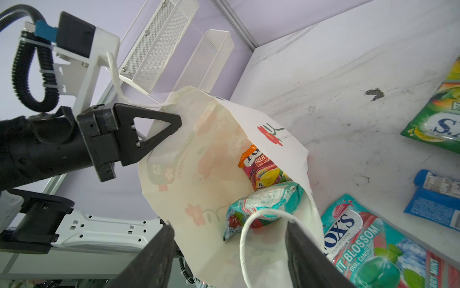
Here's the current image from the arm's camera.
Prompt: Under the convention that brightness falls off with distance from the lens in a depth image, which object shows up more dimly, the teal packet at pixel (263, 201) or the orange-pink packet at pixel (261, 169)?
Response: the orange-pink packet

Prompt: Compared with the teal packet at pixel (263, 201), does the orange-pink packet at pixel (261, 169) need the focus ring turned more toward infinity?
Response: yes

